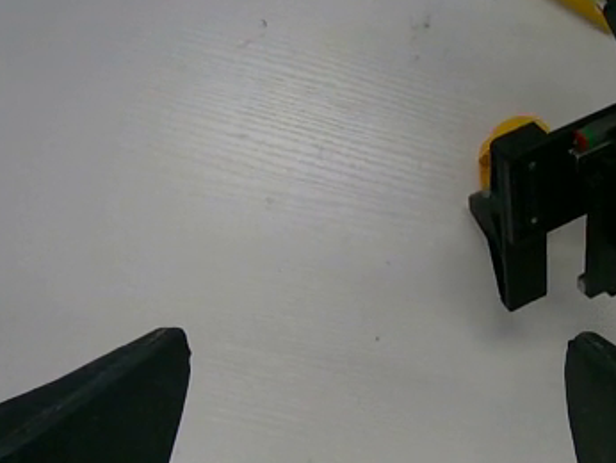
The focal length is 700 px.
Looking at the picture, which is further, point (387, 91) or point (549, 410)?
point (387, 91)

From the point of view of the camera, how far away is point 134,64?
1.383 feet

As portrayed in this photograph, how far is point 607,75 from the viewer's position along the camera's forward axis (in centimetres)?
40.7

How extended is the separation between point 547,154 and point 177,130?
0.733ft

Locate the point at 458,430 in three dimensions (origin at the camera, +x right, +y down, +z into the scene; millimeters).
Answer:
(85, 113, 384)

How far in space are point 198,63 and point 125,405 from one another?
326 mm

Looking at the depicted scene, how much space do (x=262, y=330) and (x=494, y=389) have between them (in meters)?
0.136

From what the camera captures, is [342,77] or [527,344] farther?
[342,77]

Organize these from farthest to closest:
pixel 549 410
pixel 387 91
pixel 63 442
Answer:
pixel 387 91 > pixel 549 410 > pixel 63 442

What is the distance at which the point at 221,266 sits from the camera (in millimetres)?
403

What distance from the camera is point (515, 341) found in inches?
15.30

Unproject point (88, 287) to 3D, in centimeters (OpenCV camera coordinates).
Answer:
(-12.1, 3.2, 40.6)

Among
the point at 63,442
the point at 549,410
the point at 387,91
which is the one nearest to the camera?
the point at 63,442

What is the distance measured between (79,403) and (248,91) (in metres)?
0.328

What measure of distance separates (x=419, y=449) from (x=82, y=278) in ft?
0.695

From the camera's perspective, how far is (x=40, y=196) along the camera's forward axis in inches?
16.31

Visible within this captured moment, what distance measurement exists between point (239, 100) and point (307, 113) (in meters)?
0.040

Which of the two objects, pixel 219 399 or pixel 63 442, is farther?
pixel 219 399

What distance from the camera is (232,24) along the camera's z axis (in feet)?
1.384

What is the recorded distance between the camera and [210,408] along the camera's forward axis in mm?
393

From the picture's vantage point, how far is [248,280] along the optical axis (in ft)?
1.317

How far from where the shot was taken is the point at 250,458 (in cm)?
38.8

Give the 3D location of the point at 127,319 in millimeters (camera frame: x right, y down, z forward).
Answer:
(-100, 50, 402)
